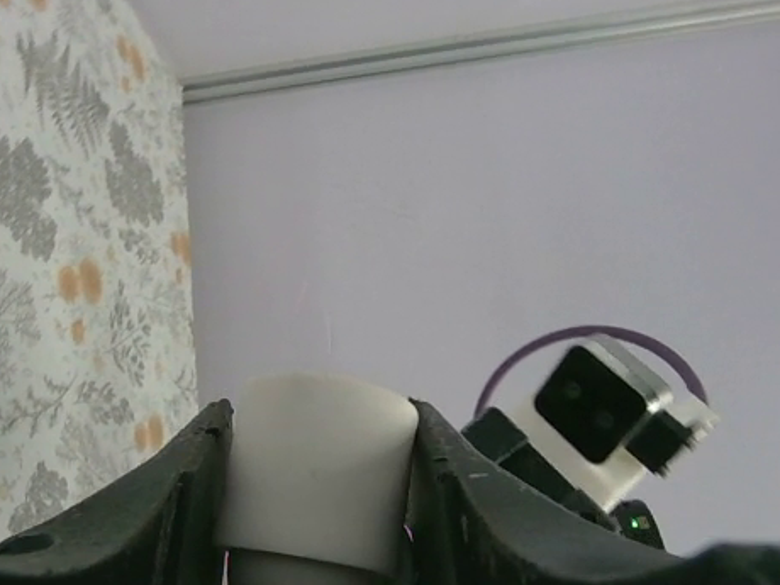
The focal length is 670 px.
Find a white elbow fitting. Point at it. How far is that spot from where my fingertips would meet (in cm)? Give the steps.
Where the fingertips would meet: at (321, 423), depth ≈ 14.9 cm
White elbow fitting: at (311, 529), depth ≈ 11.5 cm
Forward = object depth - fingertip depth = 11.5 - 14.9 = -3.4 cm
Right of the fingertips ≈ -0.1 cm
Down from the fingertips ≈ 1.4 cm
Straight-line distance = sqrt(forward^2 + right^2 + down^2) = sqrt((-3.4)^2 + (-0.1)^2 + 1.4^2) = 3.7 cm
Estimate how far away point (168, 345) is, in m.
0.737
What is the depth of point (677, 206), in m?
0.845
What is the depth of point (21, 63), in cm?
49.0
